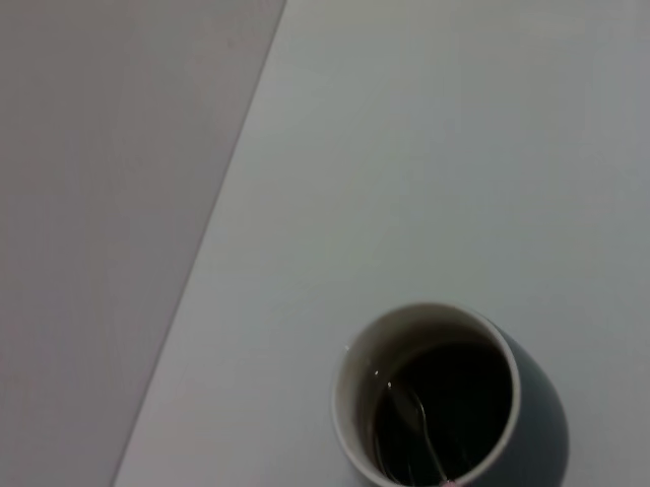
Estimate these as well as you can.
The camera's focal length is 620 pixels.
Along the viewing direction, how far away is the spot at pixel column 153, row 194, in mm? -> 451 mm
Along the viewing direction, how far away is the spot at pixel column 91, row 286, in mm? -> 403 mm
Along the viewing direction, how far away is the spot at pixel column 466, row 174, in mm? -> 414 mm
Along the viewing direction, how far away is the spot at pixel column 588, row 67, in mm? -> 411 mm
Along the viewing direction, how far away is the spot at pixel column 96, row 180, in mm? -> 405 mm
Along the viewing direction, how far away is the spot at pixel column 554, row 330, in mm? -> 336 mm
